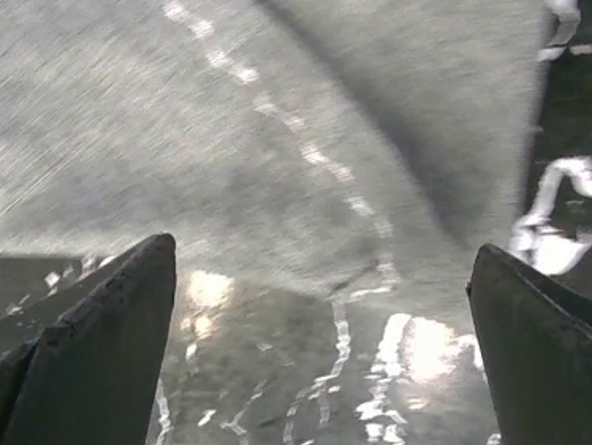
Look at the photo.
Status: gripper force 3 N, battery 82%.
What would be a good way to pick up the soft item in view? Pinch it gently by an edge
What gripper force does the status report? 3 N
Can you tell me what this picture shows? Two dark gripper fingers are over a grey cloth with a pale dashed line across it, lying on a shiny dark surface with white vein-like markings.
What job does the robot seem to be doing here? Probably handling or folding a cloth
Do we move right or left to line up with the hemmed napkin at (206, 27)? left
